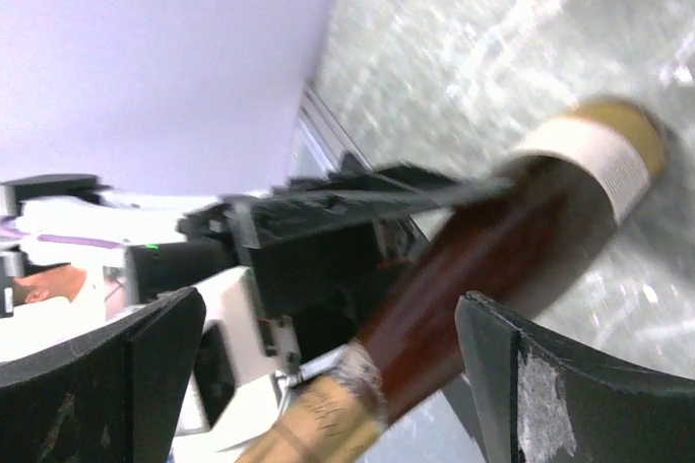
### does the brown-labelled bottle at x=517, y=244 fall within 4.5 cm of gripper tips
No.

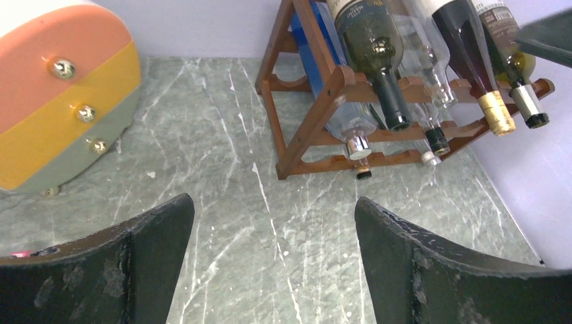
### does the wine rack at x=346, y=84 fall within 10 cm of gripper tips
No.

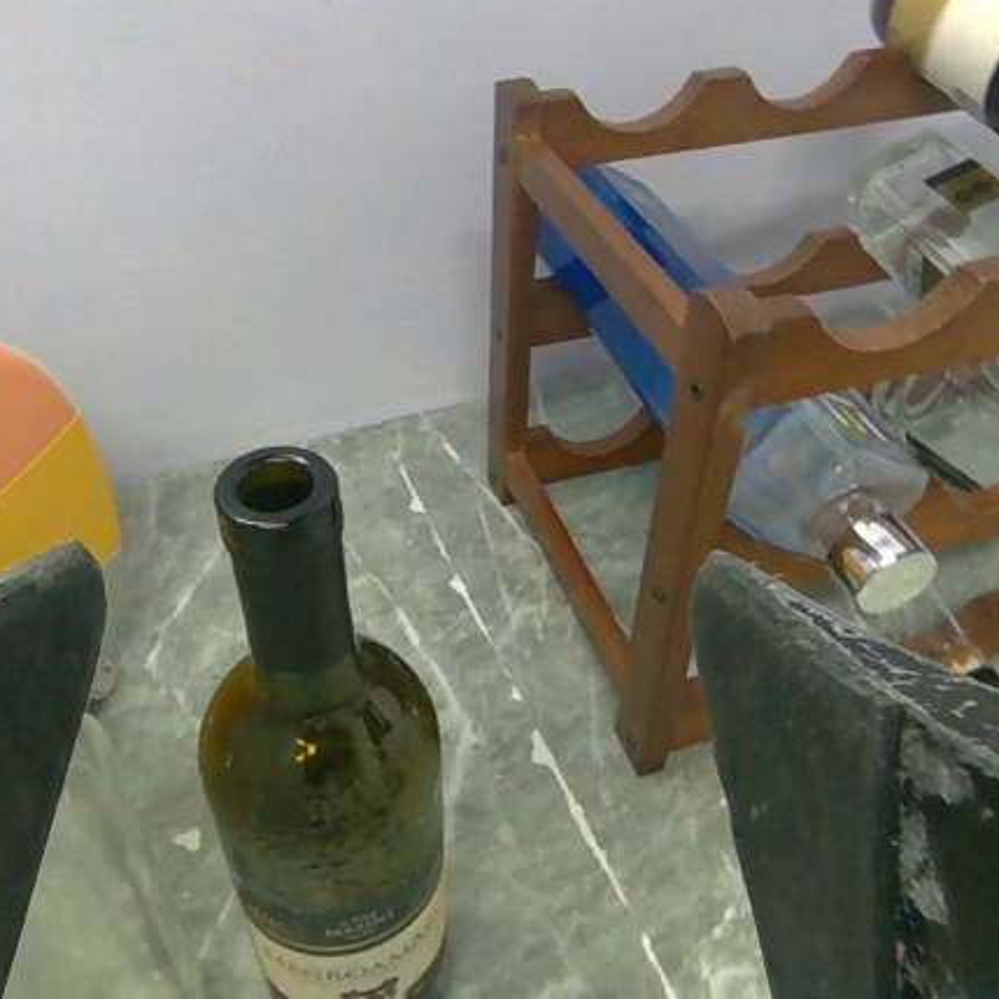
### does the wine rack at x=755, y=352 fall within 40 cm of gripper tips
Yes.

